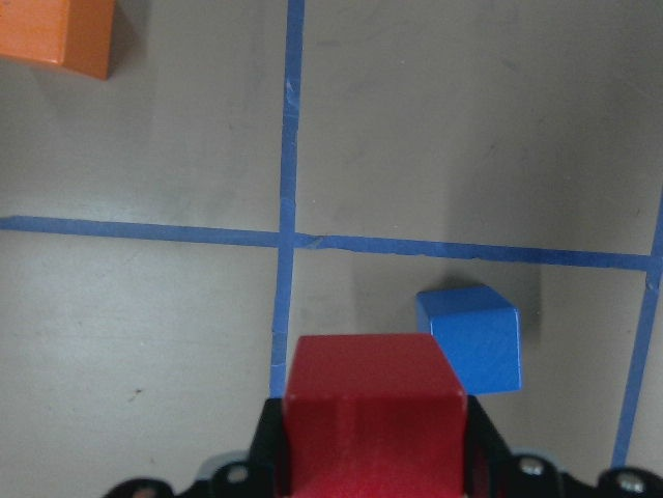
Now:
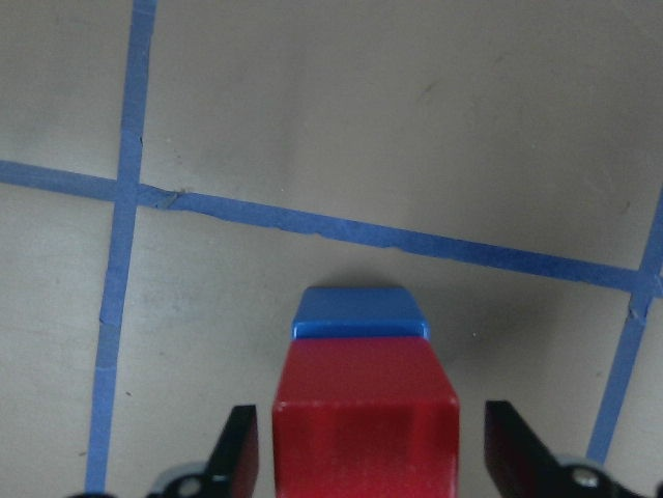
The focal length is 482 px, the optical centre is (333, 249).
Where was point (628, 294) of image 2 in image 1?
[644, 272]
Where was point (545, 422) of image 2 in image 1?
[594, 370]
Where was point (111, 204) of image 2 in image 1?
[276, 249]
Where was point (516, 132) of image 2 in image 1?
[556, 169]
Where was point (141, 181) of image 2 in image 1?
[296, 231]
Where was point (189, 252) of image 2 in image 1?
[332, 277]
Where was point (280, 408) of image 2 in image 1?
moved
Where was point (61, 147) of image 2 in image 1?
[239, 214]
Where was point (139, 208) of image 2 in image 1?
[295, 249]
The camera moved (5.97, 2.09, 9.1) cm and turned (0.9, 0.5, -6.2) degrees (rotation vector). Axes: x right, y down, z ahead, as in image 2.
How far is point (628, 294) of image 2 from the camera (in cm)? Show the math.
Match in image 1: (644, 272)
Lens distortion: small
Corrected for the turn = (644, 272) rotated by (-0.9, -0.5, 6.2) degrees = (634, 313)
Parallax in y = 313 − 294 = 19 px
Pixels from centre = 313 − 249 = 64 px
Depth = (focal length × move down − pixels from centre × move ahead) / parallax = (482 × 2.09 − 64 × 9.1) / 19 = (1007.38 − 582.4) / 19 = 424.98 / 19 = 22.4 cm
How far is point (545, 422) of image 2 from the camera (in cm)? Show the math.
Match in image 1: (594, 370)
Lens distortion: small
Corrected for the turn = (594, 370) rotated by (-0.9, -0.5, 6.2) degrees = (575, 405)
Parallax in x = 575 − 545 = 30 px
Pixels from centre = 575 − 333 = 242 px
Depth = (focal length × move right − pixels from centre × move ahead) / parallax = (482 × 5.97 − 242 × 9.1) / 30 = (2877.54 − 2202.2) / 30 = 675.34 / 30 = 22.5 cm
